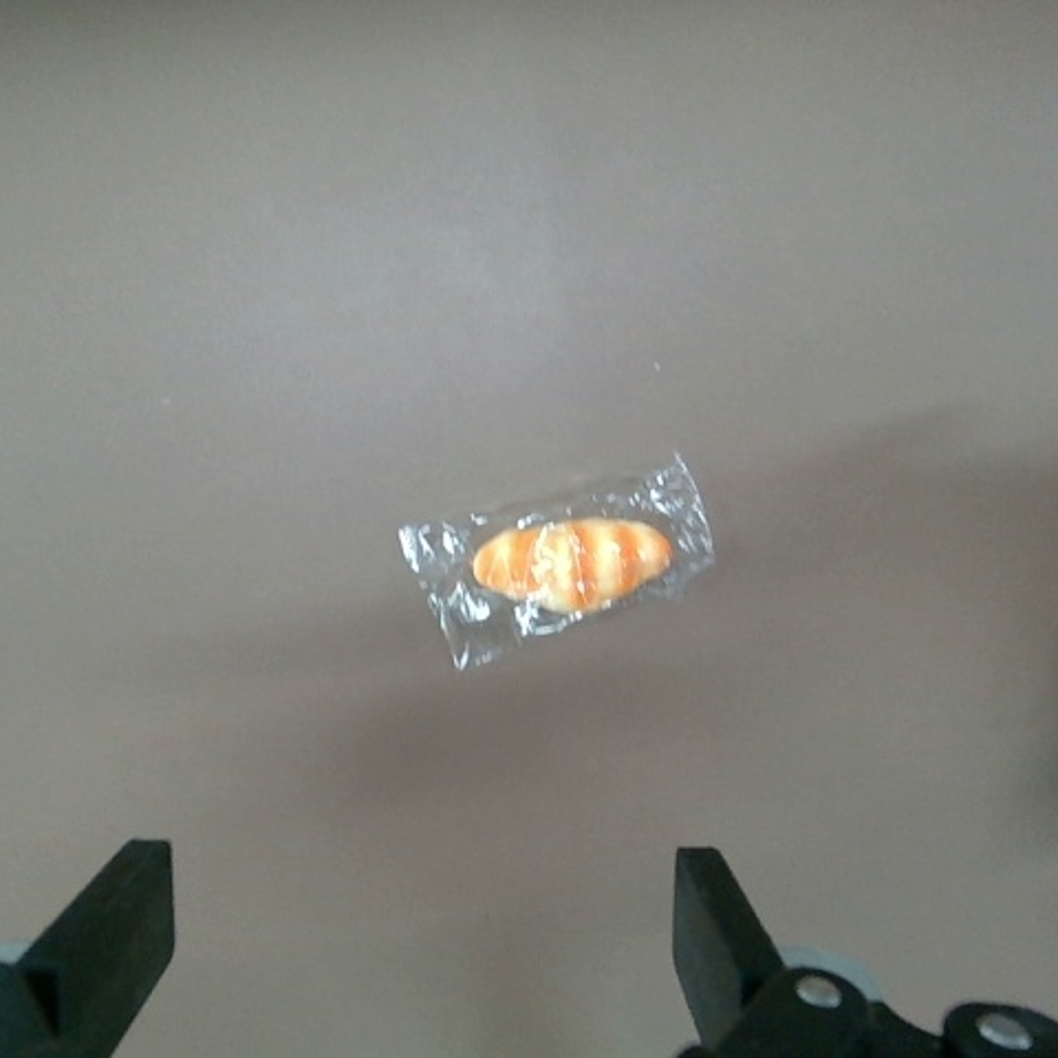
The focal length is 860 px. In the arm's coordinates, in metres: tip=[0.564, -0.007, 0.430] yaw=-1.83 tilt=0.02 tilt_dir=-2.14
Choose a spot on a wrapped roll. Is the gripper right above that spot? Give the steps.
Wrapped roll: pixel (563, 563)
Spot straight below the gripper: (445, 508)
Offset right in the image ≈ 0.079 m
Offset up in the image ≈ -0.036 m
Image right, in the arm's axes = (cos(yaw), sin(yaw)) = (cos(-1.83), sin(-1.83)) = (-0.256, -0.967)
Image up, in the arm's axes = (-sin(yaw), cos(yaw)) = (0.967, -0.256)
Move = offset right * image right + offset up * image up = 0.079 * (-0.256, -0.967) + (-0.036) * (0.967, -0.256) = (-0.055, -0.067) m
Goal = tip + move = (0.564, -0.007) + (-0.055, -0.067) = (0.509, -0.074) m
Length of the move = sqrt((-0.055)^2 + (-0.067)^2) = 0.087 m
Lined up (within 0.02 m)? 0.087 >= 0.02, so no
